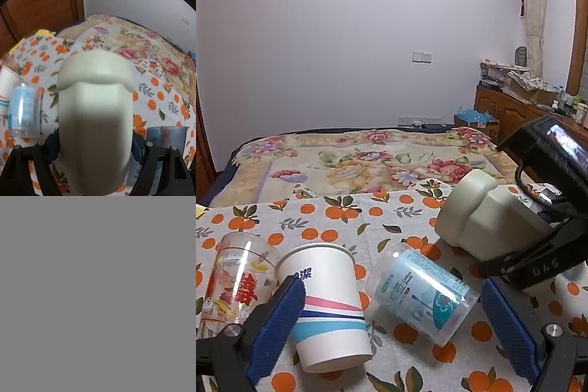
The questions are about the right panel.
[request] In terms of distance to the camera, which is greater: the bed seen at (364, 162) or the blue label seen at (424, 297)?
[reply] bed
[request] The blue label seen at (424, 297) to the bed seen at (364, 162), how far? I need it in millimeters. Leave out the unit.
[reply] 888
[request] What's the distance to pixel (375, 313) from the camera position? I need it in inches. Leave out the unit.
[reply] 8
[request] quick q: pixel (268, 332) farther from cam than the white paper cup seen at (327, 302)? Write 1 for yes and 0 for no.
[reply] 0
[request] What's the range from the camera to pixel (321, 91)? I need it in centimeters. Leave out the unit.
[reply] 182
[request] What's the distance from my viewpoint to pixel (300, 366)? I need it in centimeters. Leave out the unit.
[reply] 15
